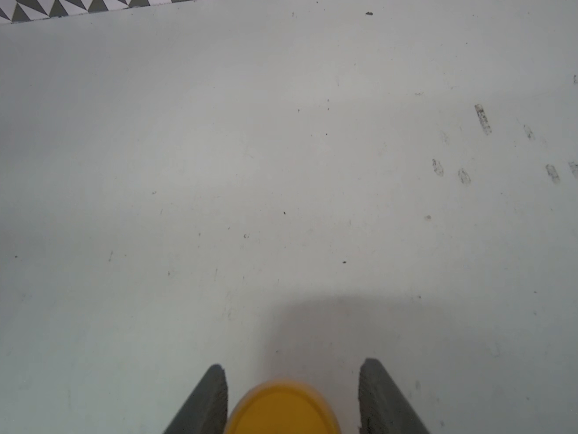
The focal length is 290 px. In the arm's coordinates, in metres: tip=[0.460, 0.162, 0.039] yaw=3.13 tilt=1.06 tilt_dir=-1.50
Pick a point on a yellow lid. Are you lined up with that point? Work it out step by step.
Yellow lid: pixel (282, 423)
Where the gripper would land if lowered straight down: (290, 380)
Offset right in the picture ≈ -0.002 m
Offset up in the picture ≈ -0.010 m
Picture right, in the arm's axes = (cos(yaw), sin(yaw)) = (cos(3.13), sin(3.13)) = (-1.000, 0.012)
Picture up, in the arm's axes = (-sin(yaw), cos(yaw)) = (-0.012, -1.000)
Move = offset right × picture right + offset up × picture up = -0.002 × (-1.000, 0.012) + (-0.010) × (-0.012, -1.000) = (0.002, 0.010) m
Goal = tip + move = (0.460, 0.162) + (0.002, 0.010) = (0.462, 0.172) m
Length of the move = √(0.002² + 0.010²) = 0.010 m
Lined up (within 0.02 m)? 0.010 < 0.02, so yes
